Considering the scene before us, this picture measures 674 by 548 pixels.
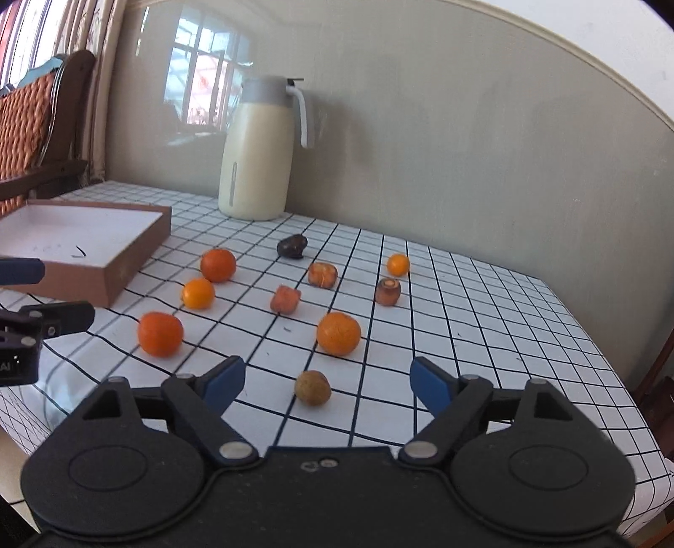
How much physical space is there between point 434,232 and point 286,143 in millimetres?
349

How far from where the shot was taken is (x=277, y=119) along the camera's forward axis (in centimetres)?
48.3

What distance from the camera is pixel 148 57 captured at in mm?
559

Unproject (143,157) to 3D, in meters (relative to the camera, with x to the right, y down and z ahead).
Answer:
(-0.497, -0.343, 0.681)

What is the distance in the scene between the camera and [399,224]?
2.095ft

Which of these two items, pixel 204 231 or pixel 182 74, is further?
pixel 182 74

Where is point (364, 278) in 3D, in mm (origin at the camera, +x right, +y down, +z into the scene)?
(47, -10, 426)

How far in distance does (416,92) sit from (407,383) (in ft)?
1.786

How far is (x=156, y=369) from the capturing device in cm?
21.3

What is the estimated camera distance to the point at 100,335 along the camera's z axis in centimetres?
22.4

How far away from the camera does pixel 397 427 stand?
0.693 ft

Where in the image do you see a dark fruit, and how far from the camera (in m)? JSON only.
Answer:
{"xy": [292, 245], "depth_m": 0.427}

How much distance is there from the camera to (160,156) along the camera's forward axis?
0.673 metres

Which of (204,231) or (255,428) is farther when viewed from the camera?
(204,231)

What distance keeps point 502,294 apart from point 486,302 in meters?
0.067

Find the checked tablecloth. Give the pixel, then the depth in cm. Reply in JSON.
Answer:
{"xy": [485, 304], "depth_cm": 42.8}

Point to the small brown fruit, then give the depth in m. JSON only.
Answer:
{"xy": [313, 388], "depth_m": 0.209}

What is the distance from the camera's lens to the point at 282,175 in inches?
21.35

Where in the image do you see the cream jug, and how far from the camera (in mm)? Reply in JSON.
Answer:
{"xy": [257, 156], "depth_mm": 499}

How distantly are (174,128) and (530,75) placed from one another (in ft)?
2.709

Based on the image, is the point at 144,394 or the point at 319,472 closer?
the point at 319,472
